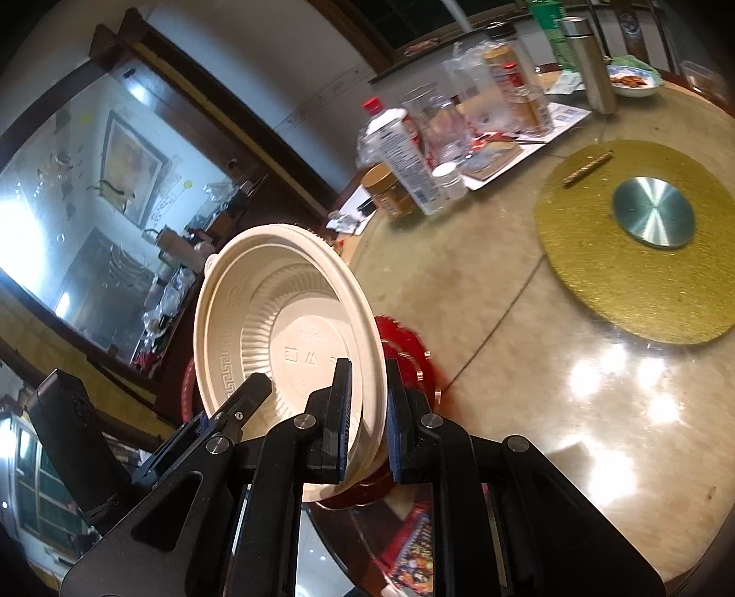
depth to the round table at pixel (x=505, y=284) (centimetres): 30.0
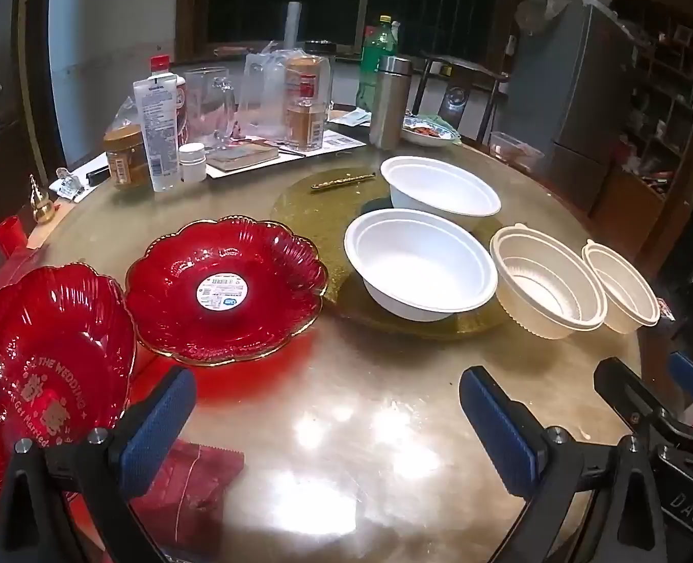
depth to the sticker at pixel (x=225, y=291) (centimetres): 24.1
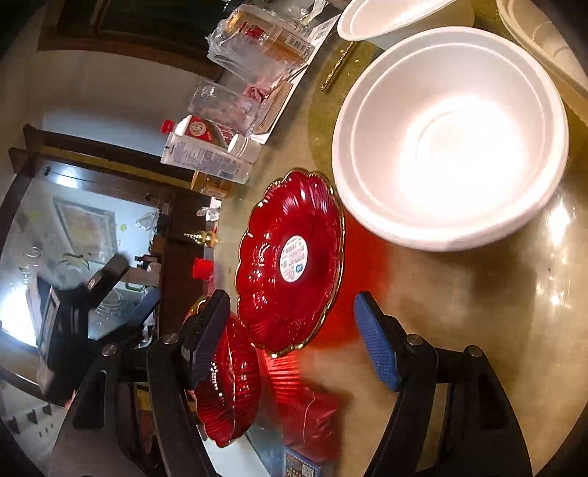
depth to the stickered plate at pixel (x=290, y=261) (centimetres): 21.0
